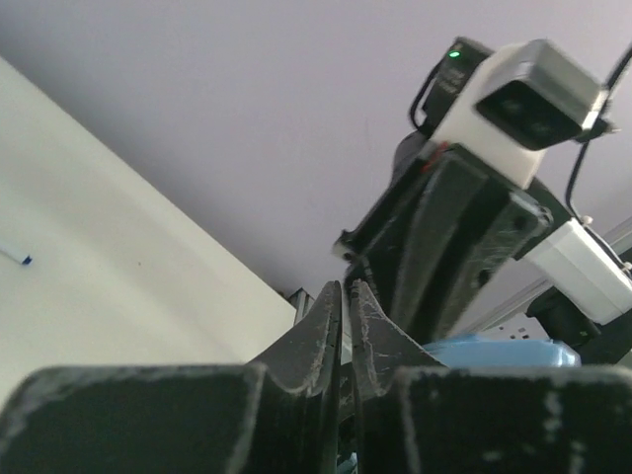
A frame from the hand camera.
How far away from the viewer does pixel (x=563, y=437) sit?
About 2.9 cm
What distance is pixel (x=52, y=194) from the camera at?
About 51.7 cm
Need depth of pixel (x=76, y=349) from the camera.
About 41.6 cm
Checking: how far is pixel (x=169, y=258) from pixel (x=119, y=165)?
About 17.0 cm
what is distance of pixel (x=169, y=258) to the camera
About 59.5 cm
How far apart are pixel (x=76, y=208) and pixel (x=341, y=152) in real space, point to point?
About 38.0 cm
What's the depth to pixel (x=76, y=208)?
About 52.9 cm
What's the camera depth reading for pixel (x=119, y=165)?
About 64.9 cm
